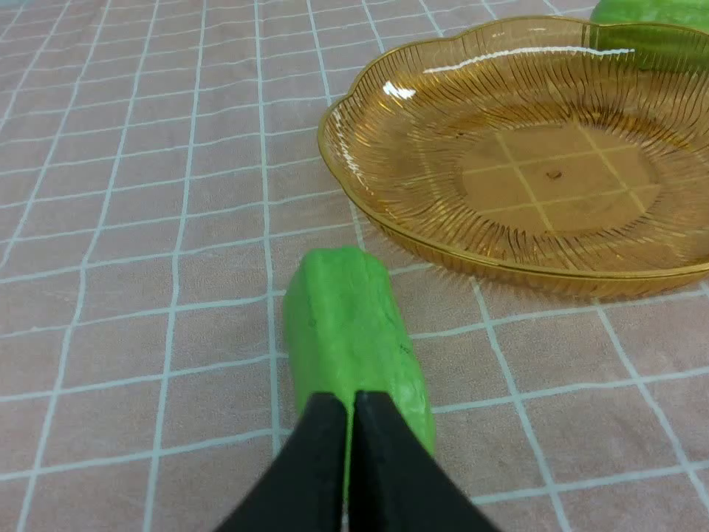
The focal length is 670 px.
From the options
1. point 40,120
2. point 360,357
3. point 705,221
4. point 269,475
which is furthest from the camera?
point 40,120

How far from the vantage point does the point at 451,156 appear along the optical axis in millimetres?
369

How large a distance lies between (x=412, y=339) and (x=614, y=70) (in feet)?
0.716

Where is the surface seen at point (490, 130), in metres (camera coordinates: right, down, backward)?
(0.077, -0.078, -0.386)

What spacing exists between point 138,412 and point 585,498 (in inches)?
6.64

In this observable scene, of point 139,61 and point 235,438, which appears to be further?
point 139,61

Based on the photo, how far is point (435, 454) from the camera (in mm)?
237

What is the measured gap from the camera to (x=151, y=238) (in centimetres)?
34.9

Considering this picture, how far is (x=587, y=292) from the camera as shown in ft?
0.909

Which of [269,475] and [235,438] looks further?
[235,438]

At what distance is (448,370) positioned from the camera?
0.264 m

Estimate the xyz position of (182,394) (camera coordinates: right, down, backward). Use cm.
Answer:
(-7.0, 5.2, -27.0)

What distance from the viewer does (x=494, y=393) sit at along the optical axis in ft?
0.835

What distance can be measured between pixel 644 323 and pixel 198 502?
0.187 m

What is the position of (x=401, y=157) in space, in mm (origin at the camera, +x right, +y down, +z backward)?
(26, -59, -367)

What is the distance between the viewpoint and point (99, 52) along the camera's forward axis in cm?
54.0

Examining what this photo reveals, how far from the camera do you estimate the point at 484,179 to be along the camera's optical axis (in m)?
0.352

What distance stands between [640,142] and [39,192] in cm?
34.2

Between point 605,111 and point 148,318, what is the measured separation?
0.897 feet

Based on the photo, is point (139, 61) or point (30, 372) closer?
point (30, 372)

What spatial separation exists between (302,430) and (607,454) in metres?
0.169

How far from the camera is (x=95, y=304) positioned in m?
0.315

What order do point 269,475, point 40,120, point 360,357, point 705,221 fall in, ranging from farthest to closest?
point 40,120 → point 705,221 → point 360,357 → point 269,475
